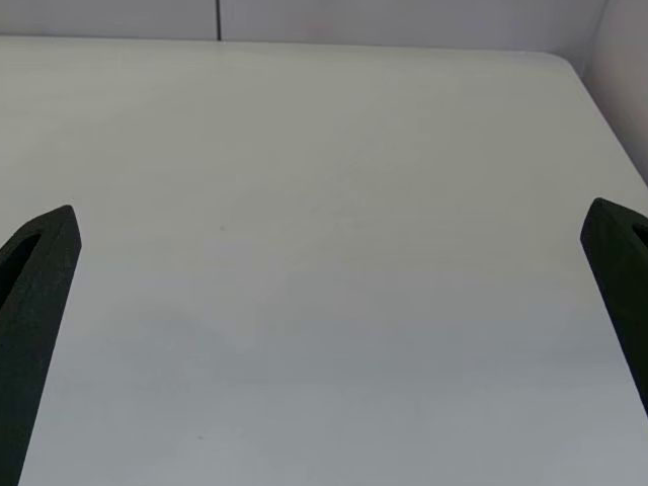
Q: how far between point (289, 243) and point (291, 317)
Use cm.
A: Best guess: 6.5 cm.
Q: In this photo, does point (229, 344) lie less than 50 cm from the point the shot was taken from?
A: Yes.
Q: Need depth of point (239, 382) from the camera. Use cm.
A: Looks like 34.5 cm.
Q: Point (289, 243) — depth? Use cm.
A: About 43.0 cm from the camera.
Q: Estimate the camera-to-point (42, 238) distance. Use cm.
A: It's roughly 10.4 cm from the lens.
